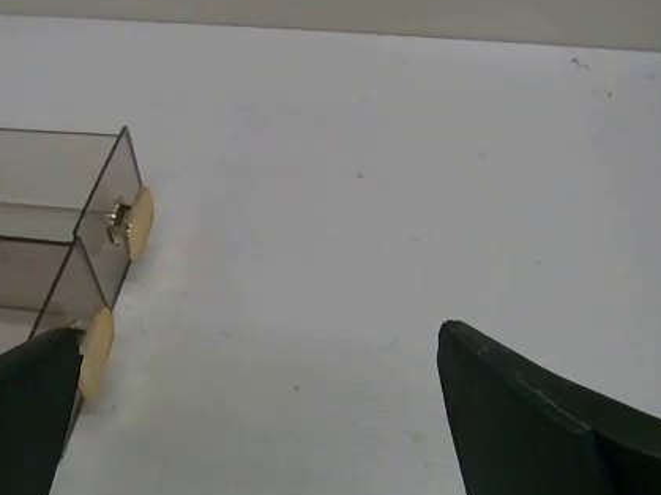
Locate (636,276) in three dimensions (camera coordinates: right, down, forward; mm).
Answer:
(166, 16, 353)

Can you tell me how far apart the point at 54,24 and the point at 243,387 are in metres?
0.39

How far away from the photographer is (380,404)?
298mm

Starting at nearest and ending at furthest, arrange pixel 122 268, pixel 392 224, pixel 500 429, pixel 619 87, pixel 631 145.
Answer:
pixel 500 429 → pixel 122 268 → pixel 392 224 → pixel 631 145 → pixel 619 87

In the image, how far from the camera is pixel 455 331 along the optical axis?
139mm

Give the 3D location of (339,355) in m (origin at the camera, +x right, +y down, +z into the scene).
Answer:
(0.004, 0.054, 0.314)

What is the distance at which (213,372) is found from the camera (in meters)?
0.30

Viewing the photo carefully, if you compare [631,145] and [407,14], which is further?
[407,14]

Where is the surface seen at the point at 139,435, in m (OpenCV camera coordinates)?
(-0.089, 0.088, 0.281)

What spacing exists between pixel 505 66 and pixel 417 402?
0.941ft

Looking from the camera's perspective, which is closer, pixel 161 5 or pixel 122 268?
pixel 122 268

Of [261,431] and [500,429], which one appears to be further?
[261,431]

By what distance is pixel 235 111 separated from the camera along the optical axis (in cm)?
44.0

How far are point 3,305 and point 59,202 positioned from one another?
0.08 meters

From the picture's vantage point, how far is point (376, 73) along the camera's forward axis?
1.541ft

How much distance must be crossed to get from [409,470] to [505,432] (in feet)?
0.60

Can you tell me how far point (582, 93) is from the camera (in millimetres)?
457

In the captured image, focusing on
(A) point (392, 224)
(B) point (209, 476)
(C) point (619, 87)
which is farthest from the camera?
(C) point (619, 87)

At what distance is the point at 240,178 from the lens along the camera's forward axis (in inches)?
15.57

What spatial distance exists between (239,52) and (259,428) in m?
0.31

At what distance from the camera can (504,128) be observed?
43.2cm

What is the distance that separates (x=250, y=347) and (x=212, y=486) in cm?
7.2

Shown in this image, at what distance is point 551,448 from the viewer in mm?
90
